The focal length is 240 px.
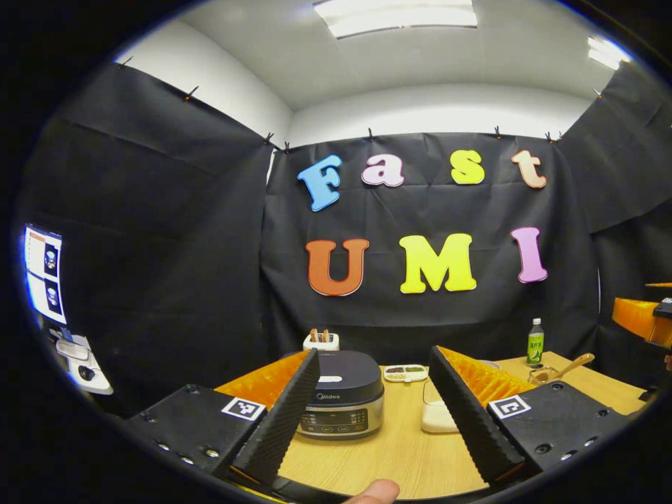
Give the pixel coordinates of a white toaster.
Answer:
[321, 341]

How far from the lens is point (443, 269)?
2.985 feet

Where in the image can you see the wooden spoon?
(570, 367)

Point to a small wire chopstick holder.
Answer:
(542, 376)

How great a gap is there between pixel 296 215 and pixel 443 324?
0.936 meters

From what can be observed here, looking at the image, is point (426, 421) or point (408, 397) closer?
point (426, 421)

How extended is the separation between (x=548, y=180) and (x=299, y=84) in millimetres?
2492

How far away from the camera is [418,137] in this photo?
110.8cm

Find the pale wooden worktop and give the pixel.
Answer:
(396, 452)

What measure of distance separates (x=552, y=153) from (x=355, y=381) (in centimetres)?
150.3

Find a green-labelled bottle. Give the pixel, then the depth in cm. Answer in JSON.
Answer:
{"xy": [535, 342], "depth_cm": 48.7}

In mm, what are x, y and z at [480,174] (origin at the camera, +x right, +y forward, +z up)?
(704, 943, 447)

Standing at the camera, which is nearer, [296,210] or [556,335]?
[556,335]

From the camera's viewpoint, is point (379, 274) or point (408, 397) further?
point (379, 274)

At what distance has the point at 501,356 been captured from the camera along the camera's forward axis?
72.1cm

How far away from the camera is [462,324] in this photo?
82.8 cm

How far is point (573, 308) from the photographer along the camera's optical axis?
0.557 m

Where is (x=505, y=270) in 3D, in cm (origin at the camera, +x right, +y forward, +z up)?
(71.9, 80.3, -9.5)

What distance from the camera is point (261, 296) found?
1.137 m

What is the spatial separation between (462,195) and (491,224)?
212 mm

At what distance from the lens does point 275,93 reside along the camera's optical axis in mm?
1958

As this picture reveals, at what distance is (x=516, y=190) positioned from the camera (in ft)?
2.769
